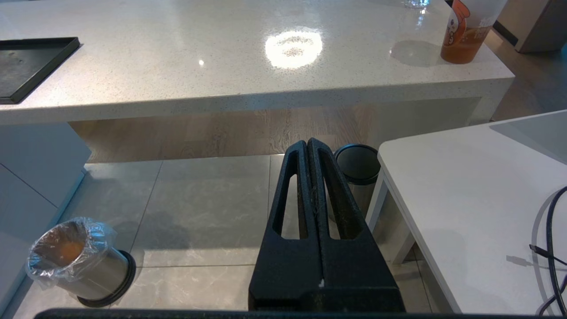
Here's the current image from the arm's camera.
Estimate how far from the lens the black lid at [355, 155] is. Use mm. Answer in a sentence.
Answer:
From where the picture was taken, the black lid at [355, 155] is about 1078 millimetres away.
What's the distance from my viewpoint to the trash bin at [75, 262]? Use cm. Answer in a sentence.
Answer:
The range from the camera to the trash bin at [75, 262] is 88.1 centimetres.
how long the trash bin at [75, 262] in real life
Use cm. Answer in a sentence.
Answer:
Based on the photo, the length of the trash bin at [75, 262] is estimated at 35.3 centimetres.
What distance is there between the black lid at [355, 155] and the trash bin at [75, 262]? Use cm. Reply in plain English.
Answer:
Straight-line distance, the black lid at [355, 155] to the trash bin at [75, 262]: 101.2 centimetres.
